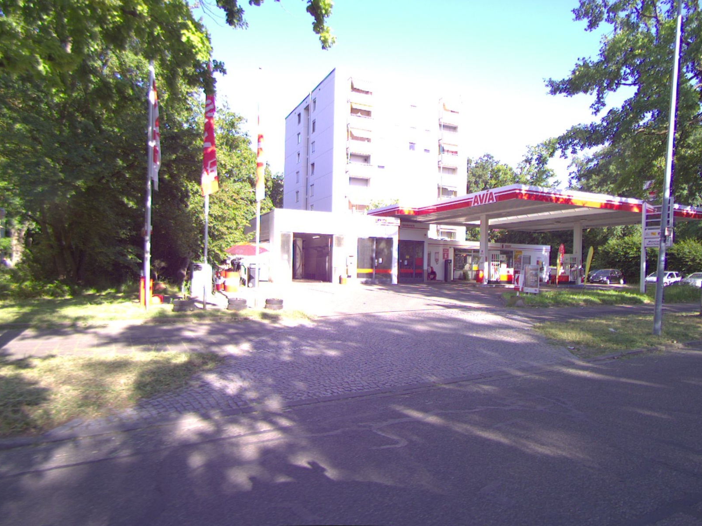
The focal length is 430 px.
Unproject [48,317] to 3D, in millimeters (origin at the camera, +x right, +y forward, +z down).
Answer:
(-6881, 9553, 1185)

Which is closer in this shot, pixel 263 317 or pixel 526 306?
pixel 263 317

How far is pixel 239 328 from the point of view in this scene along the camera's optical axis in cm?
992

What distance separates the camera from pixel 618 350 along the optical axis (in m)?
9.08

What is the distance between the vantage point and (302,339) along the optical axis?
925 centimetres

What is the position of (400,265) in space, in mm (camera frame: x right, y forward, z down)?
(3702, 32586, 188)

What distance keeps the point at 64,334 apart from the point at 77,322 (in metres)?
1.38

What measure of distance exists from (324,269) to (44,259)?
55.5ft

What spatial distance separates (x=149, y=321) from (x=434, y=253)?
27.4m

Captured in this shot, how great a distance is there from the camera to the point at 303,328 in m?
10.5

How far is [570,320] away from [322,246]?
835 inches

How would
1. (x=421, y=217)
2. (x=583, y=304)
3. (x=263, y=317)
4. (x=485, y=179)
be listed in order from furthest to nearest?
(x=485, y=179)
(x=421, y=217)
(x=583, y=304)
(x=263, y=317)

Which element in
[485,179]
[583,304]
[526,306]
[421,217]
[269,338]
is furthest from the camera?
[485,179]

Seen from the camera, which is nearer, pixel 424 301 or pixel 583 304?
pixel 424 301

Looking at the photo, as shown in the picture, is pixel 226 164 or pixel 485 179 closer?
pixel 226 164

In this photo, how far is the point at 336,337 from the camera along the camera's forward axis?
31.3ft

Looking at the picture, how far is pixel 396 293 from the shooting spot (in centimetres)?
2072

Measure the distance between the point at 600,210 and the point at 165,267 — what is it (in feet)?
87.6

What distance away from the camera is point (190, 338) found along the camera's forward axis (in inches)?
337

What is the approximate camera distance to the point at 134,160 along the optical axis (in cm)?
1472

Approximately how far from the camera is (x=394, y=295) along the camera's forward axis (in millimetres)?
19402

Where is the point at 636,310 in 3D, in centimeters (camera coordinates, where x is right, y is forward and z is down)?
(1023, 1588, 165)

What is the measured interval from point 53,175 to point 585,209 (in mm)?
29393
